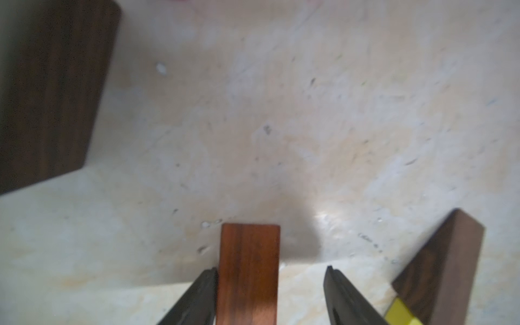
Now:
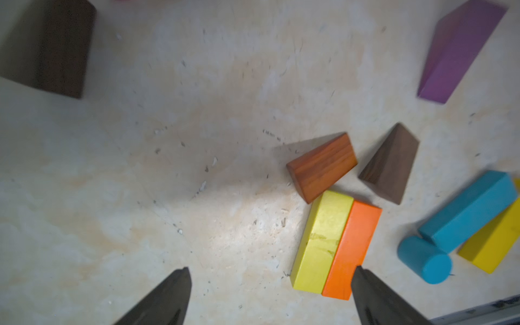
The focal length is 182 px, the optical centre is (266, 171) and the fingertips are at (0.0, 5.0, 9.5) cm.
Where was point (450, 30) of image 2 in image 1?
out of view
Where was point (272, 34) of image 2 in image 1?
[416, 102]
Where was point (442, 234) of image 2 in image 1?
out of view
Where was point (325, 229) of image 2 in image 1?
out of view
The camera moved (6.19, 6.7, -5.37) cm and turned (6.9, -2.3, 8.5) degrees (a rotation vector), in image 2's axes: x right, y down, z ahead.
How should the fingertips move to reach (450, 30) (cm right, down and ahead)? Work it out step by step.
In image 1: out of view, so can't triangulate
Estimated depth: about 13.5 cm
Right of the camera: about 13.6 cm
Down from the camera: about -9.9 cm
From the fingertips = (right, down, depth) - fingertips = (13.6, -9.9, 13.5) - (0.0, 5.0, 9.5) = (13.6, -14.9, 4.0) cm
Would the fingertips close on that exact spot? no
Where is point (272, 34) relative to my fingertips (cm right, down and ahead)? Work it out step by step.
In image 1: (416, 102)
Lens distortion: small
Without the rotation = (416, 102) rotated by (-6.9, 2.3, -8.5) degrees = (411, 103)
Disparity in x = 411 - 272 = 139 px
Pixels from centre = 411 - 266 = 145 px
Depth = (focal length * move right - pixels from centre * move ahead) / disparity = (182 * 6.19 - 145 * (-5.37)) / 139 = (1126.58 - (-778.65)) / 139 = 1905.23 / 139 = 13.7 cm
Right of the camera: about 0.5 cm
Down from the camera: about -9.7 cm
From the fingertips = (right, down, depth) - fingertips = (0.5, -9.7, 13.7) - (0.0, 5.0, 9.5) = (0.5, -14.7, 4.2) cm
Would the fingertips close on that exact spot? no
